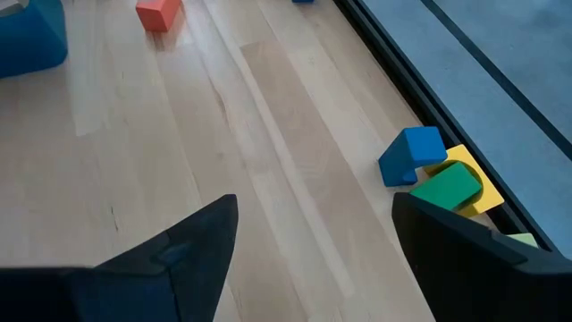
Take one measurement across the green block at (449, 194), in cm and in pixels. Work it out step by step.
Actual size ≈ 3.3 cm
Opposite edges: (436, 174), (458, 208)
Size in the image = √((458 − 436)² + (208 − 174)²) = 40 px
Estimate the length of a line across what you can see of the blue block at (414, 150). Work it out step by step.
Actual size ≈ 6.6 cm
Opposite edges: (381, 177), (439, 132)
Size in the image = √((439 − 381)² + (177 − 132)²) = 73 px
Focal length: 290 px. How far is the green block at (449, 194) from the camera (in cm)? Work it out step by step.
Depth = focal length × actual size / size in the image = 290 × 3.3 / 40 = 23.9 cm
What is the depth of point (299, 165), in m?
0.28
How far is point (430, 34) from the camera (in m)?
1.58
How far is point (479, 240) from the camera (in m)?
0.07
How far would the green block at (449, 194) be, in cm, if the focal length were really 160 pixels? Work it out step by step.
Depth = focal length × actual size / size in the image = 160 × 3.3 / 40 = 13.2 cm
